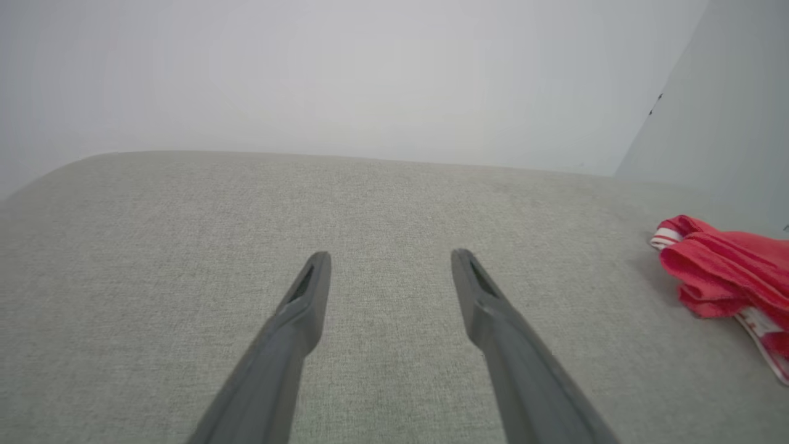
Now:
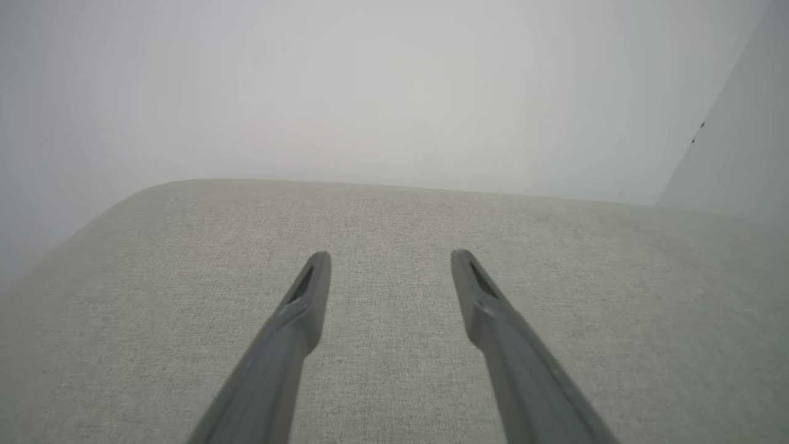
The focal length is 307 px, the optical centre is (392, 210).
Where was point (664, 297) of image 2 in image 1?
[619, 264]
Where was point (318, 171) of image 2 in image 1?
[270, 142]
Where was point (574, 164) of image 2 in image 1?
[537, 135]
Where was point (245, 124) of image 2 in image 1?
[184, 90]
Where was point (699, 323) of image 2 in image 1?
[653, 289]
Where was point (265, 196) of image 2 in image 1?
[203, 168]
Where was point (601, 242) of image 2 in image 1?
[559, 210]
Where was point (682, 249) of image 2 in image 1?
[637, 216]
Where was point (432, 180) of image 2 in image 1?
[394, 152]
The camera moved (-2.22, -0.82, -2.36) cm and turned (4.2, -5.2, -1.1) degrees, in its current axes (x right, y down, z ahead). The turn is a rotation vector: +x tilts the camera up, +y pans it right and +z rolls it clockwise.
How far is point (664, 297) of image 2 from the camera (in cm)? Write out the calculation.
Match in image 1: (619, 264)
Lens distortion: too large to triangulate
Depth by eye ≈ 27.5 cm
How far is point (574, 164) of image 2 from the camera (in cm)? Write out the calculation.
Match in image 1: (537, 135)
Lens distortion: small
With the camera's turn undone = (537, 135) rotated by (-4.2, 5.2, 1.1) degrees = (571, 159)
Shift in y = 159 − 164 = -5 px, too small to triangulate
Depth by eye ≈ 65.3 cm
